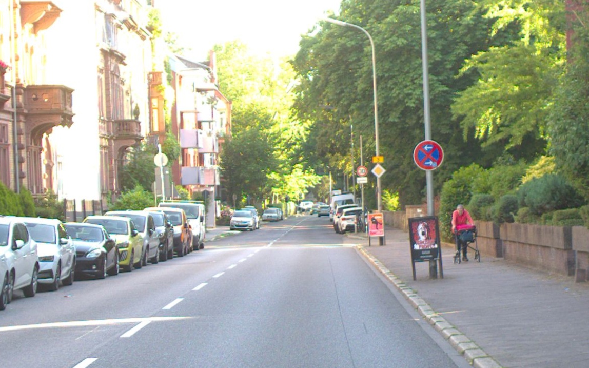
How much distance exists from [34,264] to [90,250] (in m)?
9.91

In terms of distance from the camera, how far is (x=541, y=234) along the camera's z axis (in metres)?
37.9

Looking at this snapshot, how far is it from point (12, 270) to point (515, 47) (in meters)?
53.7

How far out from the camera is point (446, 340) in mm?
19991

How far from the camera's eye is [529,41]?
259ft

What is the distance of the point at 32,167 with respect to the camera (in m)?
61.1

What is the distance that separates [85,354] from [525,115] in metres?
59.1

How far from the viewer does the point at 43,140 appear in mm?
62432

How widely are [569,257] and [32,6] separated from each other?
32.0 meters

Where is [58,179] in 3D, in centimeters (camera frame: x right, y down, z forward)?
(-880, -15, 6528)

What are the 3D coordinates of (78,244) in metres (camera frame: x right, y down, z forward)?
(-4.61, 1.27, 37.31)

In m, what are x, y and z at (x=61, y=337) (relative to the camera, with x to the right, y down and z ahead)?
(-2.83, 1.85, 21.25)

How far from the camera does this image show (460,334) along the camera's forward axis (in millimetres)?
20599

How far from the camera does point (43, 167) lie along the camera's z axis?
62272 mm

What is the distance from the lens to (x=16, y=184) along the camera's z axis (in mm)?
50854

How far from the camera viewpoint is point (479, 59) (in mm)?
79329
